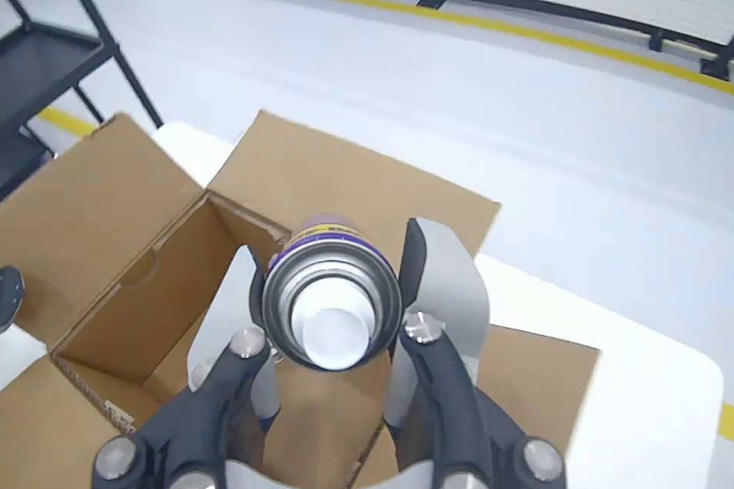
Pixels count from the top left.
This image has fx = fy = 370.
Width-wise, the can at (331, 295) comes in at 0.038 meters.
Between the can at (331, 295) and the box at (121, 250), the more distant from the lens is the box.
